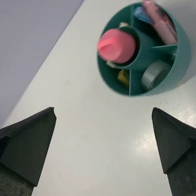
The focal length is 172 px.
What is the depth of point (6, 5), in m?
0.396
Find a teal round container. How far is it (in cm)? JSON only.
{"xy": [178, 64], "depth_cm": 23.8}
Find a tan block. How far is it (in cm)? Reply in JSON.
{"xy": [123, 77], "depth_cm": 31.6}
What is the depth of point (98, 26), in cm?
43.8
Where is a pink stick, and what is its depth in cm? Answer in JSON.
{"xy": [158, 18], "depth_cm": 24.0}
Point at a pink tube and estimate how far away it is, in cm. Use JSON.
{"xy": [116, 46], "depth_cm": 21.1}
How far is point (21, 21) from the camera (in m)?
0.445
